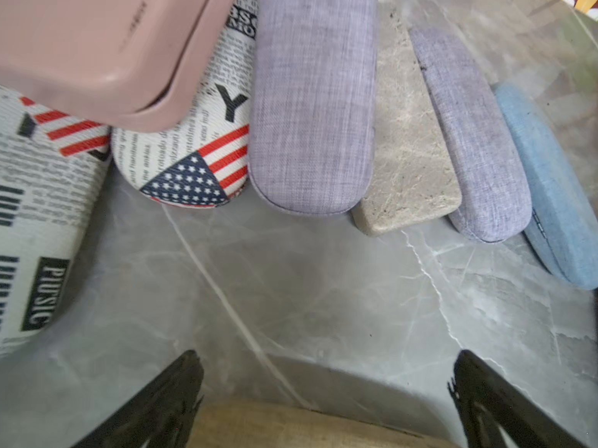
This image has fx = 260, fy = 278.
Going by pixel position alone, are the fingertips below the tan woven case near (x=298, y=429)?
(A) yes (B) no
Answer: B
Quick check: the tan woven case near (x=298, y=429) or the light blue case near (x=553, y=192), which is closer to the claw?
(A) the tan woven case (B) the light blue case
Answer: A
